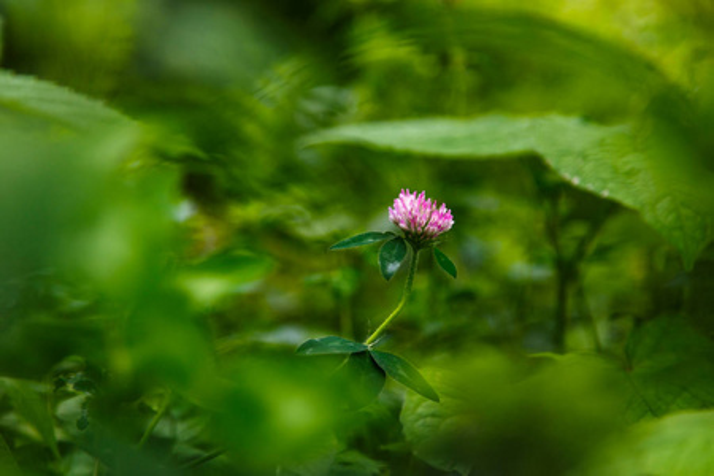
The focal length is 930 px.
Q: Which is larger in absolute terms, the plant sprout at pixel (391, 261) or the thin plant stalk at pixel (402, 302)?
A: plant sprout
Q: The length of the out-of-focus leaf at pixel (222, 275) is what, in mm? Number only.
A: 43
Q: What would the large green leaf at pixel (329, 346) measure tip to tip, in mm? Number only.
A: 28
